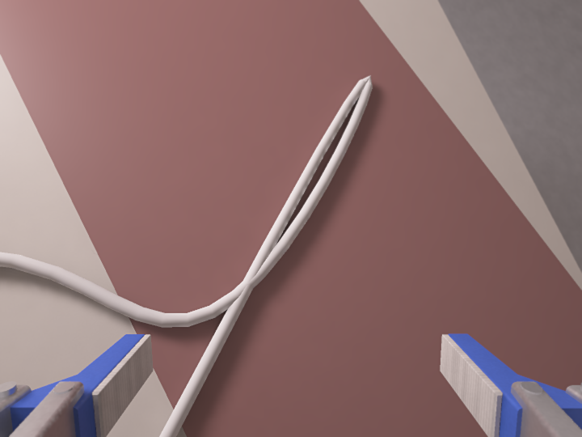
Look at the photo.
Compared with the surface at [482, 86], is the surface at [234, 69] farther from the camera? No
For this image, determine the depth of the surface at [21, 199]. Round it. Roughly 0.17 m
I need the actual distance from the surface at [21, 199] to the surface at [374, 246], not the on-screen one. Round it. Roughly 0.19 m
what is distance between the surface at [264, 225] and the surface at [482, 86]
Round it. Roughly 0.22 m
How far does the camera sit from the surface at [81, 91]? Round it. Roughly 0.20 m
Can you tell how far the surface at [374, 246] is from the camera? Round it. Roughly 0.21 m
